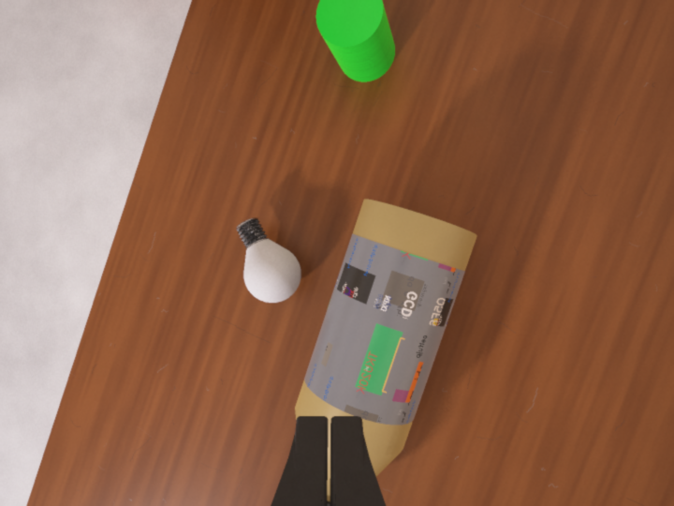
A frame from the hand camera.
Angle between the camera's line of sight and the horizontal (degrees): 76
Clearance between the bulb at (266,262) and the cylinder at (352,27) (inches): 3.1
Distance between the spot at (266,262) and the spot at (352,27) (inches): 4.1
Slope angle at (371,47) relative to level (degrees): 90
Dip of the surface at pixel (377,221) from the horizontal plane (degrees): 31
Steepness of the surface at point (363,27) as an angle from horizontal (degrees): 0
